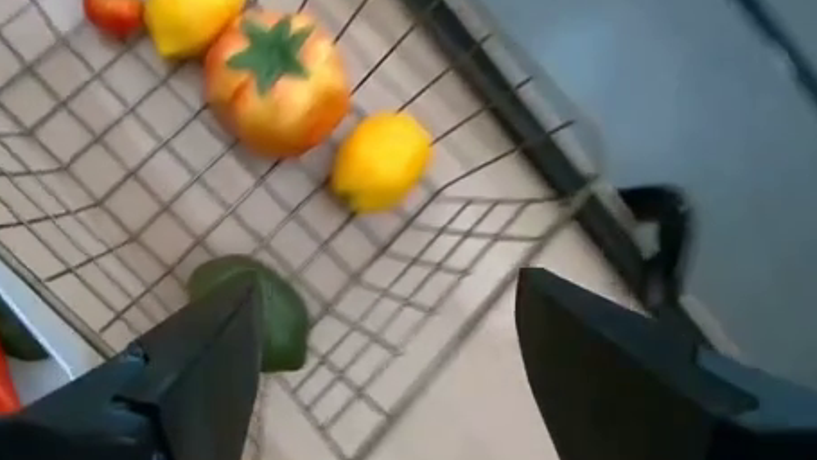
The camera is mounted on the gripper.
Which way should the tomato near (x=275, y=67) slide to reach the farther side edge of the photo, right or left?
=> right
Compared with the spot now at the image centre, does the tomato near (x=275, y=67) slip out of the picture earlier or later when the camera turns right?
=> earlier
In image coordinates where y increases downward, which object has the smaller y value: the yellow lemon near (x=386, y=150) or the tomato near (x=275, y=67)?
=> the tomato
